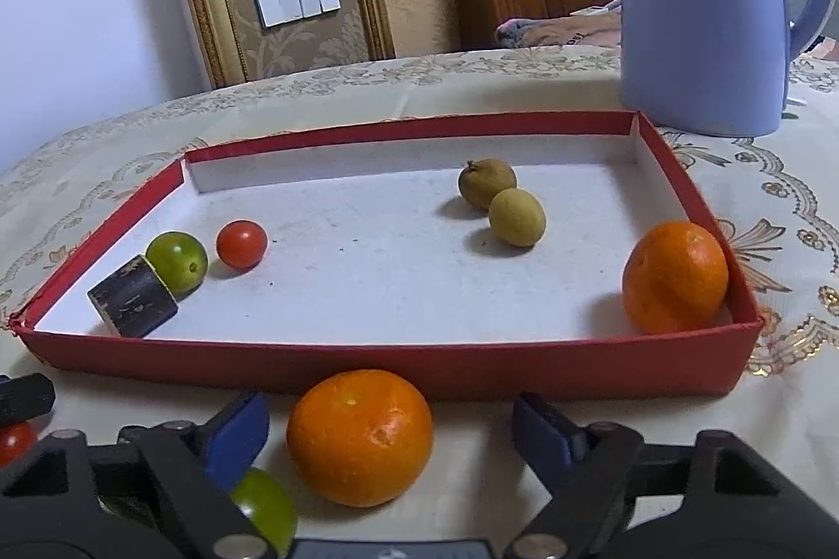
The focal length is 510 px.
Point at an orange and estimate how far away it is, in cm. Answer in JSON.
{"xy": [361, 429], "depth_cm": 13.9}
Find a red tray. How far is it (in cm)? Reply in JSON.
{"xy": [379, 271], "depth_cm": 24.8}
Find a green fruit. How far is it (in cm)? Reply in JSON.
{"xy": [178, 255], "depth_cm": 24.6}
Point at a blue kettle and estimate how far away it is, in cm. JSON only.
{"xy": [711, 42], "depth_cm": 29.2}
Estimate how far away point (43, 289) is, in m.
0.23
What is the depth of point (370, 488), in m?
0.14
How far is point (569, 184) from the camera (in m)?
0.28
